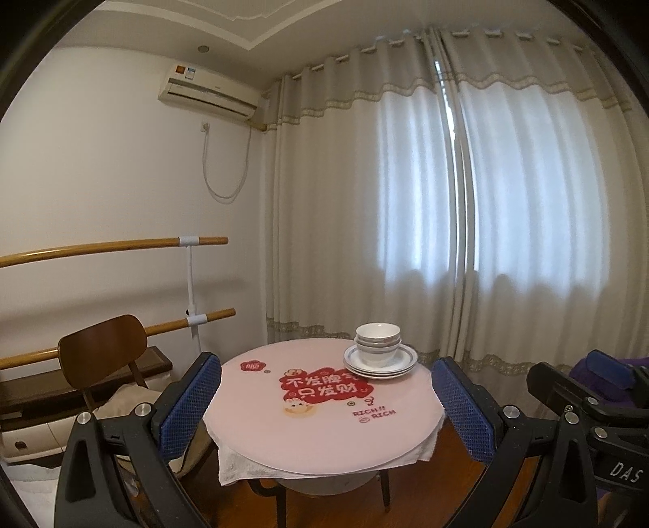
**Calculate the distance from the pink printed mat @ [308, 431] to pixel [384, 179]. (Unit: centimetres) Use a full sentence.**
The distance from the pink printed mat @ [308, 431] to pixel [384, 179] is 136 cm.

**Tell me which of the pink printed mat @ [308, 431] and pixel [171, 267] sits nearer to the lens. Use a full sentence.**
Comparing how far the pink printed mat @ [308, 431] and pixel [171, 267] are from the camera, the nearer is the pink printed mat @ [308, 431].

**Give an estimate of the distance between pixel [314, 209] and pixel [171, 267]. (Unit: centimetres) Use a full sentence.**
Measured in 3D, the distance from pixel [314, 209] to pixel [171, 267] is 109 cm.

**Give me the depth of pixel [160, 155]. (Unit: centimetres) Use a full sentence.**
The estimated depth of pixel [160, 155] from the camera is 135 cm.

**Pixel [233, 160] and pixel [160, 155]: distance, in centimetres? Tell me briefly.**
The estimated distance from pixel [160, 155] to pixel [233, 160] is 66 cm.

**Tell me how far into the scene pixel [233, 160] sits, measured from the camera. (Unit: centimetres) Tell me briefly.**
Measured from the camera, pixel [233, 160] is 186 cm away.

**For the log: distance between pixel [138, 419] and pixel [111, 267], in centimetres? Use a full sentence.**
Measured point to point, pixel [138, 419] and pixel [111, 267] are 169 cm apart.

